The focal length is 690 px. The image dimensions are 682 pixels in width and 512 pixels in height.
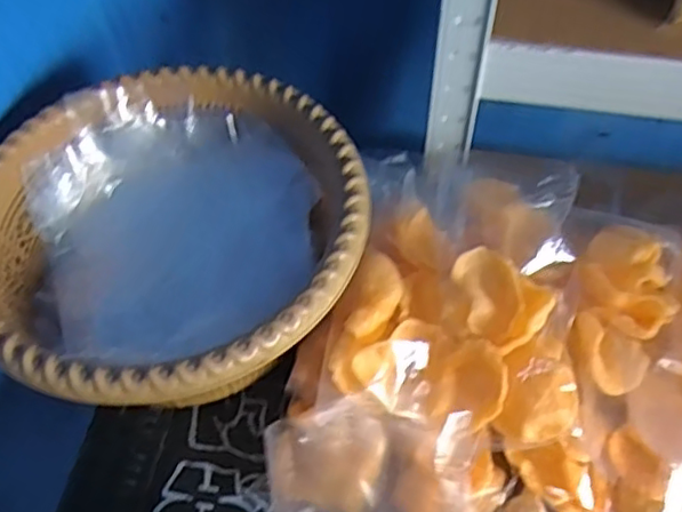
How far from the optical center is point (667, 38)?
1.591ft

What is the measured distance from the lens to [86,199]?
0.524 m

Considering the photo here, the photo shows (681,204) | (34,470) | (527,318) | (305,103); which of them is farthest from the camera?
(34,470)

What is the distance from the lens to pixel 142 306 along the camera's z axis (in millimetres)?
467

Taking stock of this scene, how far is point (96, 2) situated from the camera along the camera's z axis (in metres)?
0.602

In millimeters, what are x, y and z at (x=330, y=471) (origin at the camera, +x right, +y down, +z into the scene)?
(-7, 139, 446)

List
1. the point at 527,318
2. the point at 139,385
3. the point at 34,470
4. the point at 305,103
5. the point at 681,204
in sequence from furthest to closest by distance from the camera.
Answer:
the point at 34,470
the point at 681,204
the point at 305,103
the point at 527,318
the point at 139,385

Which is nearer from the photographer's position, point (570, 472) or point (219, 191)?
point (570, 472)

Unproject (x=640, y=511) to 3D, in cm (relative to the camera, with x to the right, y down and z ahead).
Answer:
(18.2, 15.5, 42.7)

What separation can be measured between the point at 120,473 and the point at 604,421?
1.058 ft

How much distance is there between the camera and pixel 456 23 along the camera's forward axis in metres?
0.478

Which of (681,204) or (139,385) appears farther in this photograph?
(681,204)

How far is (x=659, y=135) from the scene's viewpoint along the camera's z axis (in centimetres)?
94.0

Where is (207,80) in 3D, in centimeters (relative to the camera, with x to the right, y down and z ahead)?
(-10.1, -13.3, 52.3)

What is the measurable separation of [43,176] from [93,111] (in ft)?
0.197

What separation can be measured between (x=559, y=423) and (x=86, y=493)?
30.9 centimetres

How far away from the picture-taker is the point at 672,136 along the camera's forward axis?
0.936m

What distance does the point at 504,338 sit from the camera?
1.373 feet

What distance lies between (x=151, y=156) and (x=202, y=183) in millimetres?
46

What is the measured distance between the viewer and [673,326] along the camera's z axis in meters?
0.447

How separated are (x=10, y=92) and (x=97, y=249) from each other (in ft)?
0.443

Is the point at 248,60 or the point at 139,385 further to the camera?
the point at 248,60

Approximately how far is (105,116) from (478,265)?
0.296m
